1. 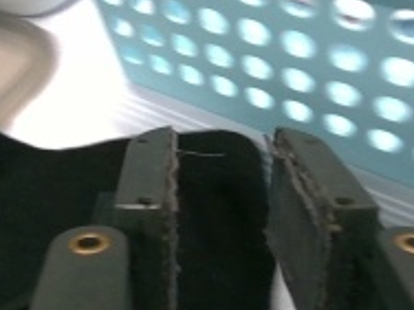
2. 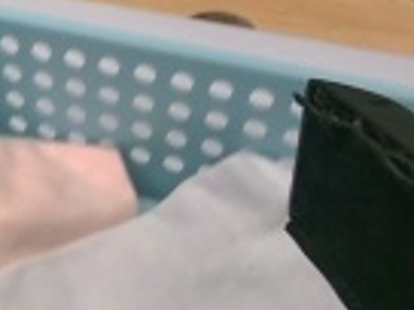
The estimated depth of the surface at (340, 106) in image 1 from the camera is 155 mm.
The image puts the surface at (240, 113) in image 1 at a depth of 188 mm.
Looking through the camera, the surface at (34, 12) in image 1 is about 257 mm away.
